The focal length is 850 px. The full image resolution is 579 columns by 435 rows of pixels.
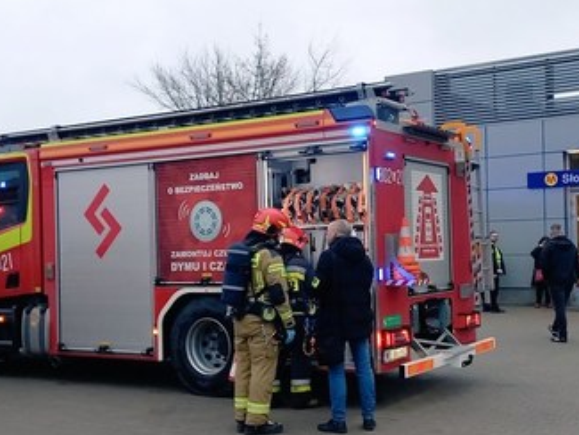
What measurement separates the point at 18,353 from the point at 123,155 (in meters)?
2.79

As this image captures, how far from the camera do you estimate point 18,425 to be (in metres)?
7.68

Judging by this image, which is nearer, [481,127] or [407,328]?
[407,328]

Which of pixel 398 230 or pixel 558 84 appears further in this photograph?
pixel 558 84

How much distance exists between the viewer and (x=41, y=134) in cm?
1034

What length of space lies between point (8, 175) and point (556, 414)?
264 inches

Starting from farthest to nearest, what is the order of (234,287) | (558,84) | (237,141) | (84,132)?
(558,84) → (84,132) → (237,141) → (234,287)

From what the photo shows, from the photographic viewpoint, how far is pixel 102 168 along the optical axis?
31.0ft

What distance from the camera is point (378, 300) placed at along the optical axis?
24.7 ft

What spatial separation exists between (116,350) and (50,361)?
2.29m

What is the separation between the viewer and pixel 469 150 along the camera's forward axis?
9197mm

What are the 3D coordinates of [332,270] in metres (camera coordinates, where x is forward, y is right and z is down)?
(6.95, 0.35, 0.43)

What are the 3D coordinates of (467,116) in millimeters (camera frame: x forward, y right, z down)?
(19757, 4191, -2371)

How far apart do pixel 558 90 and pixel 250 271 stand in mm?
13380

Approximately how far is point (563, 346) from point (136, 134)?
672 centimetres

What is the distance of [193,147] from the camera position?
8729 millimetres

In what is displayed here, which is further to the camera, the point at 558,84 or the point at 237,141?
the point at 558,84

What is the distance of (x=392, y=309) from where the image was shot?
770 cm

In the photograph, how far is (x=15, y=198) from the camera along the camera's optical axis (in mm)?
10211

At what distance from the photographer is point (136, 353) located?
9.14 meters

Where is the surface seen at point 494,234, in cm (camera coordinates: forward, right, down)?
(1877, 459, 38)

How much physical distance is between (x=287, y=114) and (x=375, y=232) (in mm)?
1523

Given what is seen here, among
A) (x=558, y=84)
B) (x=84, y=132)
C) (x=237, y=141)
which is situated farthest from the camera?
(x=558, y=84)
